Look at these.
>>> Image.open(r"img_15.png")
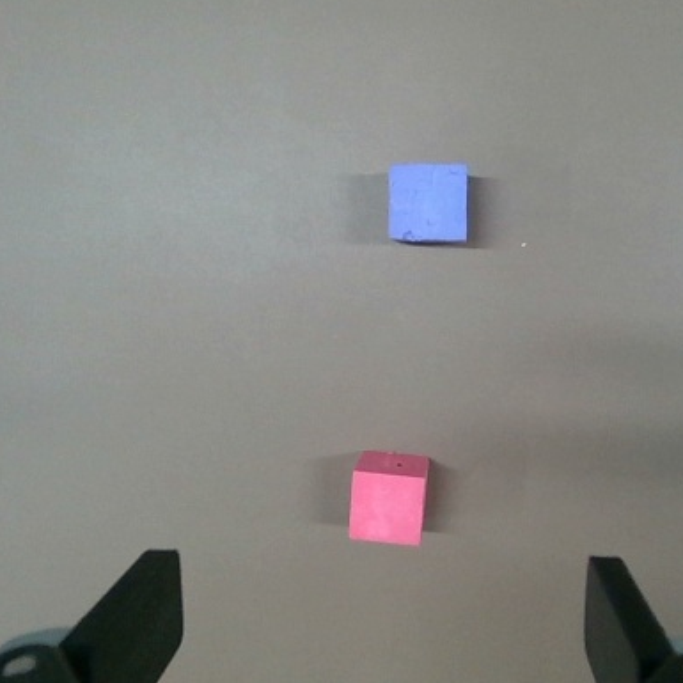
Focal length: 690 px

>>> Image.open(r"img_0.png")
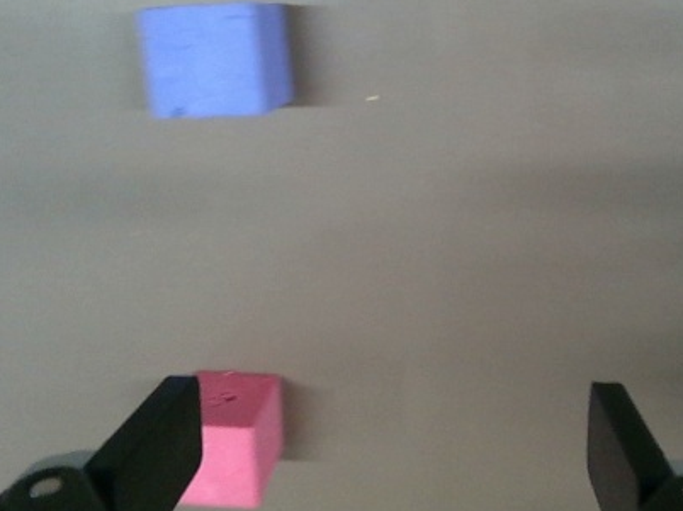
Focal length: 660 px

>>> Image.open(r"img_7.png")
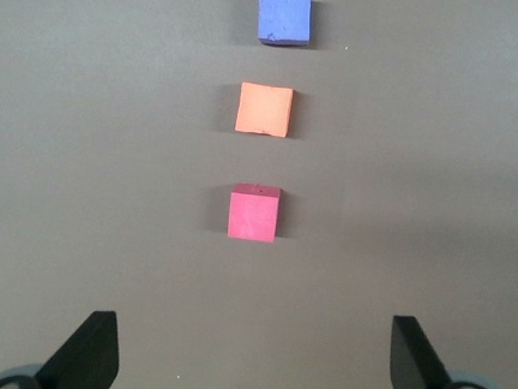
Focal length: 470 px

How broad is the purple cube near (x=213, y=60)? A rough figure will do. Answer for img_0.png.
About 8 centimeters.
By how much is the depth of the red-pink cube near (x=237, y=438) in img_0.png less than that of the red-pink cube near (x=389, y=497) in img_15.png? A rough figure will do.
16 centimeters.
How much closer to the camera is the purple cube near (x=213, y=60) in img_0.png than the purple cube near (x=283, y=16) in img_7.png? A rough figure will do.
21 centimeters.
